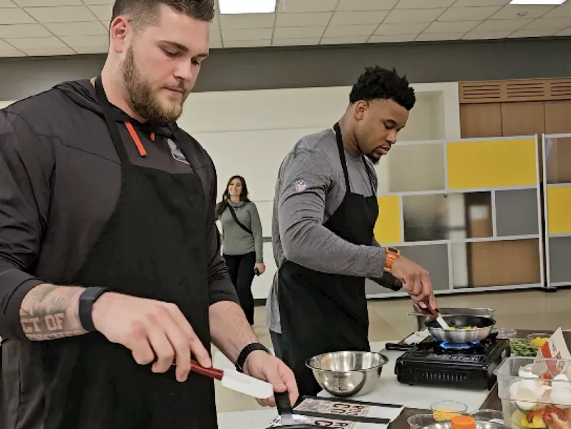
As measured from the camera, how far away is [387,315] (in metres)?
6.66

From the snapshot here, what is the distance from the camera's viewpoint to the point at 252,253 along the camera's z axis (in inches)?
244

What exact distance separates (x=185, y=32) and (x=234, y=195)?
5.18 m

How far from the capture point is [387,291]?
7.56 meters

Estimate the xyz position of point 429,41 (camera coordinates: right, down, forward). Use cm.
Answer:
(192, -230, 821)

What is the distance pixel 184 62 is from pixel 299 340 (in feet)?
4.37

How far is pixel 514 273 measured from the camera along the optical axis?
7832 millimetres

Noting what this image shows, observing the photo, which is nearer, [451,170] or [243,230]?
[243,230]

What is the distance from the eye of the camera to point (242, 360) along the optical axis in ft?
4.30

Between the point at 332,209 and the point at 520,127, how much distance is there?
6.52 metres

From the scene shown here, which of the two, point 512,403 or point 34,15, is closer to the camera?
point 512,403

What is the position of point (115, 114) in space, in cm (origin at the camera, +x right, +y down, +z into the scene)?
(-33, -19, 118)

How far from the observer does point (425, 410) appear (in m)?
1.60

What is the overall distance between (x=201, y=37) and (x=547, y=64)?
8300 millimetres

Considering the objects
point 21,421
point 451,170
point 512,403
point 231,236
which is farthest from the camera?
point 451,170

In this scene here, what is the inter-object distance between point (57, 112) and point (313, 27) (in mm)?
6474

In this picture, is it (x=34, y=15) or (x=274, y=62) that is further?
(x=274, y=62)

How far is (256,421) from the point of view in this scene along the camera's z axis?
11.9 ft

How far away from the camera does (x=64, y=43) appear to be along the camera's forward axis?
24.1 feet

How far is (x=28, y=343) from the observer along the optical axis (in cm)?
103

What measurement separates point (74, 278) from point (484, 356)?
4.18 feet

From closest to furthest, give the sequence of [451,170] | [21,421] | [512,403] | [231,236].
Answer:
1. [21,421]
2. [512,403]
3. [231,236]
4. [451,170]

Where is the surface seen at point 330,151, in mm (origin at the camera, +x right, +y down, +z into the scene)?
(169, -238, 2324)
